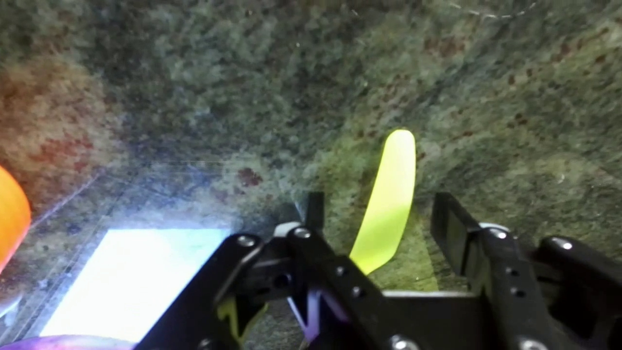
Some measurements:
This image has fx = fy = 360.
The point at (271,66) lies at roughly 5.2 in from the camera.
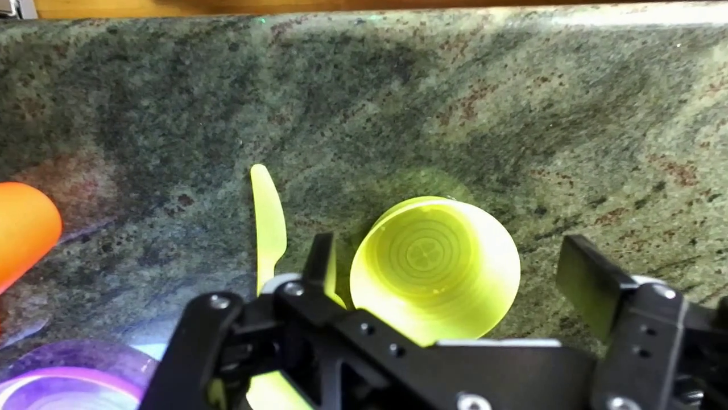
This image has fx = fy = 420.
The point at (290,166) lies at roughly 12.2 in from the camera.
